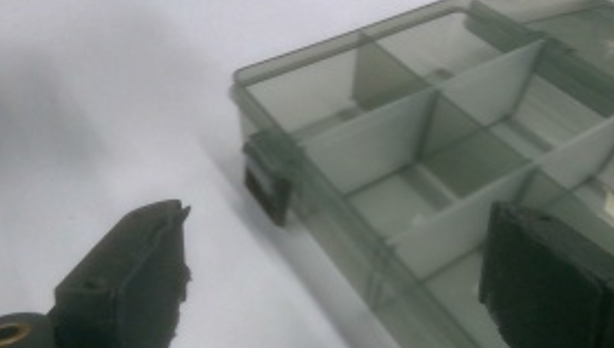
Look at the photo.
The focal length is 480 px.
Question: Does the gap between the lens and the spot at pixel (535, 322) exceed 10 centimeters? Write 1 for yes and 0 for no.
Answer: 0

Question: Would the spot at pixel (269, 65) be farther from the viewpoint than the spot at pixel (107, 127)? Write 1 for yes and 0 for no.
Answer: 0

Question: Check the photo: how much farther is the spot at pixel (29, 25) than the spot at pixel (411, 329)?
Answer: about 15.2 centimeters

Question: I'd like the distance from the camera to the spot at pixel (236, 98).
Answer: about 19.4 centimeters

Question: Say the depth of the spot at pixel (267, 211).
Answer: about 19.0 centimeters

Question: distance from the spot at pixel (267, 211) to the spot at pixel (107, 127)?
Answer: about 10.1 centimeters

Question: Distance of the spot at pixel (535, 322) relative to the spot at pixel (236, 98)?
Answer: about 14.2 centimeters

